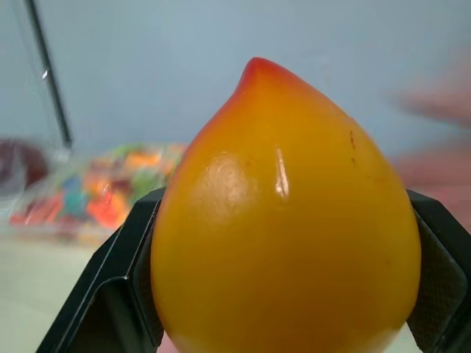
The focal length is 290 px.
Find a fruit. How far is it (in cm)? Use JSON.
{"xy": [287, 243], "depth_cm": 5.5}
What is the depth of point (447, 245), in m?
0.060
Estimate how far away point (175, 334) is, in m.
0.063
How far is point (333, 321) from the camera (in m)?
0.056
